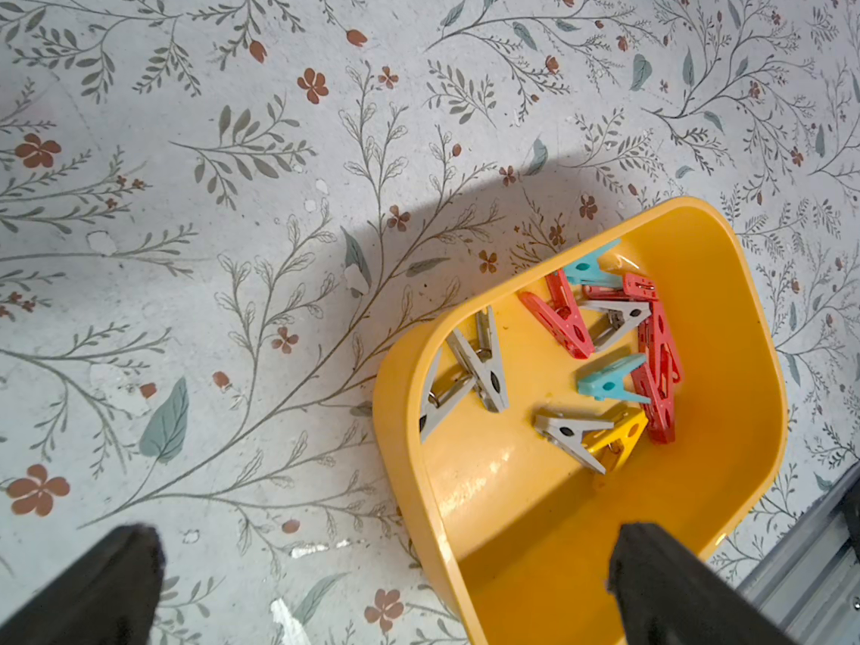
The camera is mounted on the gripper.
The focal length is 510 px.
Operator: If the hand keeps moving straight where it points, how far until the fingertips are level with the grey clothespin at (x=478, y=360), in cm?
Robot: 16.5 centimeters
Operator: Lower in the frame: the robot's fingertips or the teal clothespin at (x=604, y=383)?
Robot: The robot's fingertips
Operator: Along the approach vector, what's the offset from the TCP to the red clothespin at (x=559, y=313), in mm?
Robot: 198 millimeters
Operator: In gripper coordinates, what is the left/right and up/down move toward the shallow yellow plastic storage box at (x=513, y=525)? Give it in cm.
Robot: 5.9 centimeters right, 16.0 centimeters down
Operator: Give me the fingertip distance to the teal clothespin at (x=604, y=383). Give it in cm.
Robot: 25.3 centimeters
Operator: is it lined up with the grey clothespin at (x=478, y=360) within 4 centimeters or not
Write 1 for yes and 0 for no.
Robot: 0
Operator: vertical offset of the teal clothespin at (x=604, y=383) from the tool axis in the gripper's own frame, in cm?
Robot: 11.8 centimeters down
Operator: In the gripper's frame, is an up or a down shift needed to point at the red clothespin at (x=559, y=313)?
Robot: Down
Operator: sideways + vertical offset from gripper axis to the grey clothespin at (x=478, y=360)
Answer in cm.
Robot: 3.9 centimeters right, 8.4 centimeters down
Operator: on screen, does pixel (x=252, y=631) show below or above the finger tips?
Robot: Below
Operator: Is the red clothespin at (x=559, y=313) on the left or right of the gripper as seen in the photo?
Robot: Right
